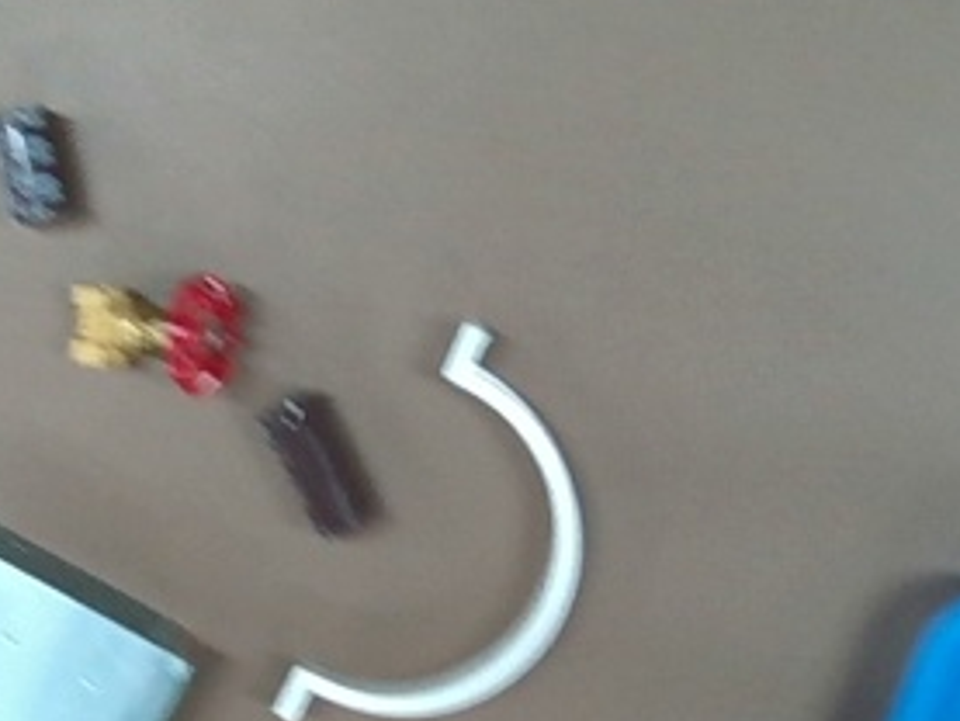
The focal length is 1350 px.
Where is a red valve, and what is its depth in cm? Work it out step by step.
Pixel: (206, 303)
Endpoints: (206, 275), (206, 393)
Span in the image = 393 − 275 = 118 px
Real span ≈ 5.0 cm
Depth = focal length × real span ÷ span in the image = 1350 × 5.0 ÷ 118 = 57.2 cm
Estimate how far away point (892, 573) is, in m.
0.587
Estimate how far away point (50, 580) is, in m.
0.613
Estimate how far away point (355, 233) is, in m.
0.594
